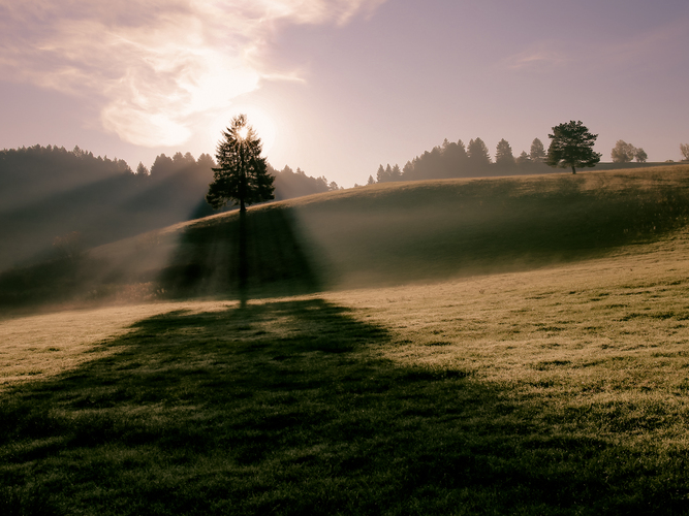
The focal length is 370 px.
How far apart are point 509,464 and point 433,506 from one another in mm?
1462

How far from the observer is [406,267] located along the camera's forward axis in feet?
131

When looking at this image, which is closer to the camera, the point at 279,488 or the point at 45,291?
the point at 279,488

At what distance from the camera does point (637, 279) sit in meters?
19.3

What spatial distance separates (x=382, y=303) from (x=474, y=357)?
504 inches

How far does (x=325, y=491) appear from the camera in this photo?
17.6 feet

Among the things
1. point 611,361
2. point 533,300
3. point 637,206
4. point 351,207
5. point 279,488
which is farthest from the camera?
point 351,207

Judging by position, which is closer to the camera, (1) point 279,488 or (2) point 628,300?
(1) point 279,488

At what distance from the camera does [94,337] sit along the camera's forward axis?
18.7m

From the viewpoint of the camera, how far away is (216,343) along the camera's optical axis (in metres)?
16.1

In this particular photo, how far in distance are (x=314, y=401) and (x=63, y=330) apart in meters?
20.2

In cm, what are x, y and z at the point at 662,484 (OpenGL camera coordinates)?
(425, -303, -478)

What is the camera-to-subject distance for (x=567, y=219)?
1750 inches

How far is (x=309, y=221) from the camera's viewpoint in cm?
6242

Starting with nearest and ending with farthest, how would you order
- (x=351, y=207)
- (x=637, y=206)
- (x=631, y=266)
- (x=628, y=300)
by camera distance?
(x=628, y=300), (x=631, y=266), (x=637, y=206), (x=351, y=207)

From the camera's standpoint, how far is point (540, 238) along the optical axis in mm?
40194

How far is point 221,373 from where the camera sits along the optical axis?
11.7 m

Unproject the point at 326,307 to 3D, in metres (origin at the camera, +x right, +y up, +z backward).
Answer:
(-1.13, -3.22, -24.44)

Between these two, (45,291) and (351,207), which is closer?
(45,291)

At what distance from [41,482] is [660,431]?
9989mm

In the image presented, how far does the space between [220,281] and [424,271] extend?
24.5 m

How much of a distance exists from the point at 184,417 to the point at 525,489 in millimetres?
6932

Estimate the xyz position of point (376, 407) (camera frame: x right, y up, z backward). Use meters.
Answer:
(0.70, -3.23, -8.00)
